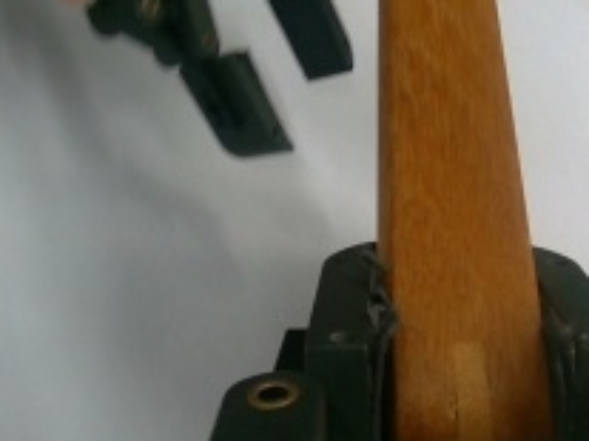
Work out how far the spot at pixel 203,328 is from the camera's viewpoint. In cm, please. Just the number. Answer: 23.3
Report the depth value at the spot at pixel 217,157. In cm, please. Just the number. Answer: 27.2
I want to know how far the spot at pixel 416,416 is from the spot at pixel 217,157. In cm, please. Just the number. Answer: 20.8
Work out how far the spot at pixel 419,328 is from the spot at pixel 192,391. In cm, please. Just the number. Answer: 15.6
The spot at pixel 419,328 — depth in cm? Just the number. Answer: 8.1
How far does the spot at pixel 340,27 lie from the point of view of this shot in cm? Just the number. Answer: 25.4
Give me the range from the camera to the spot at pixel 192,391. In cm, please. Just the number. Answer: 22.0
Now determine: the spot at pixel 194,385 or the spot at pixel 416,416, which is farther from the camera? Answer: spot at pixel 194,385
